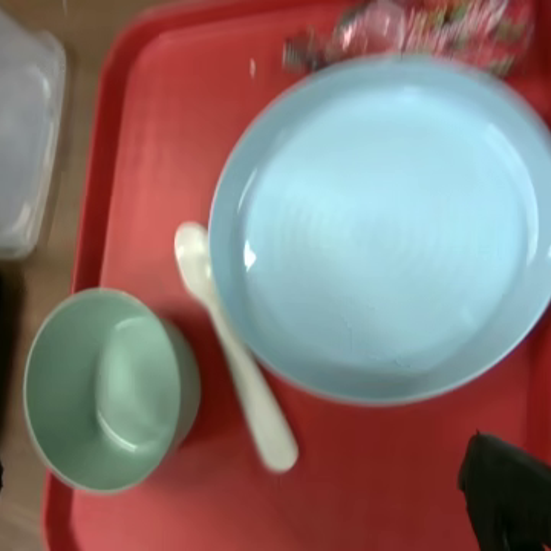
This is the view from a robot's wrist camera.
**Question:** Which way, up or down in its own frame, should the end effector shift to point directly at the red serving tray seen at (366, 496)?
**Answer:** down

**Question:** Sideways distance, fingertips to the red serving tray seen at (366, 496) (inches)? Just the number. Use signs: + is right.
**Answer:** 3

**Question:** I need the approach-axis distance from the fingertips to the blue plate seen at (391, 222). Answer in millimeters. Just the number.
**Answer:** 190

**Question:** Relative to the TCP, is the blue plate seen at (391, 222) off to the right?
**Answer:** Yes.

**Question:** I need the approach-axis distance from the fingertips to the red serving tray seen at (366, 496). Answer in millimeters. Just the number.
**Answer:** 121

